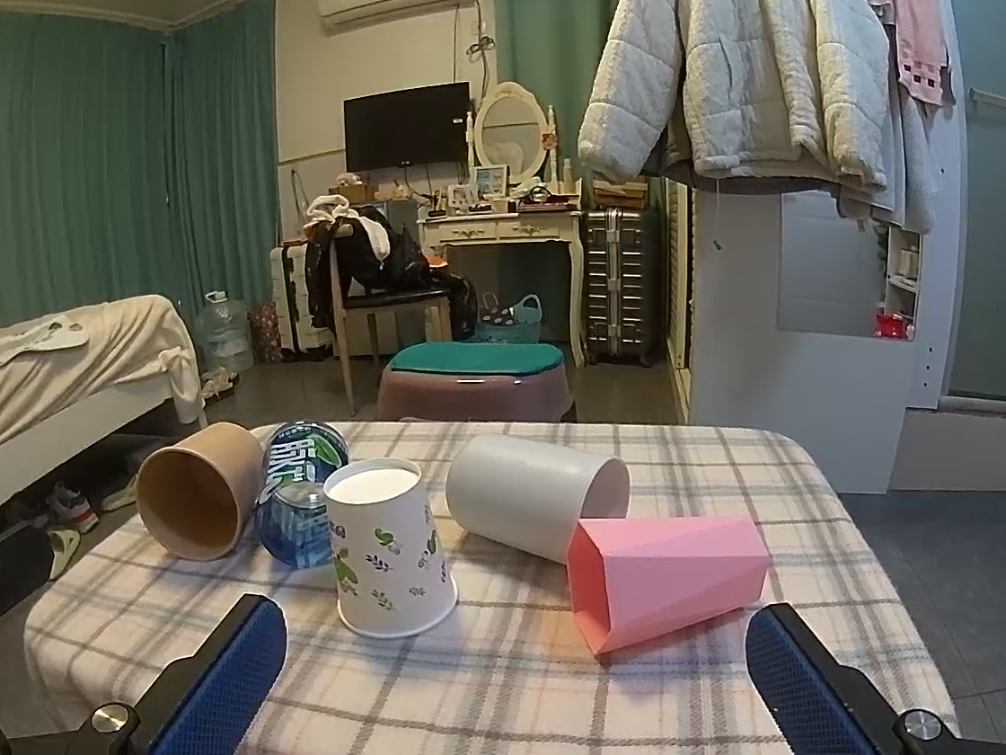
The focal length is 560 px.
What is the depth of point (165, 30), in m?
2.461
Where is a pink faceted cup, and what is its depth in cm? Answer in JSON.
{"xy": [666, 581], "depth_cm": 24.7}
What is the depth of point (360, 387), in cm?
231.8
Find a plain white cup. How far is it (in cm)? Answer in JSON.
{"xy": [535, 497], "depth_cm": 31.2}
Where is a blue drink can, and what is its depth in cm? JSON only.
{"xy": [300, 491], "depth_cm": 32.1}
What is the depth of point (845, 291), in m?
1.254
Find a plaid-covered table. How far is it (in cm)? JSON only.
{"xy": [538, 720], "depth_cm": 22.8}
